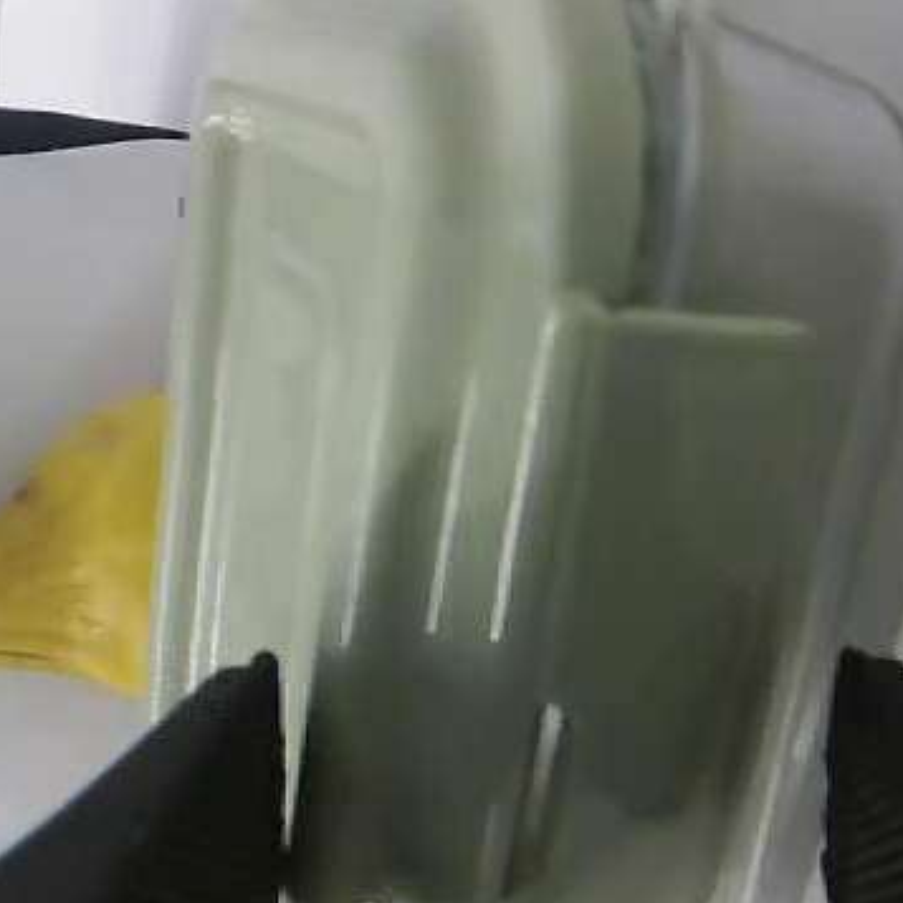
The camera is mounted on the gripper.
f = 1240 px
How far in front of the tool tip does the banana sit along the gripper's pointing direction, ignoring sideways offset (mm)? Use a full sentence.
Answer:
Measured along the approach axis, the fingertips are short of the banana by 133 mm.
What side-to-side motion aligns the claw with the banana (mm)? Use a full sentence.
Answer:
The side offset from the fingertips to the banana works out to 104 mm to the left.
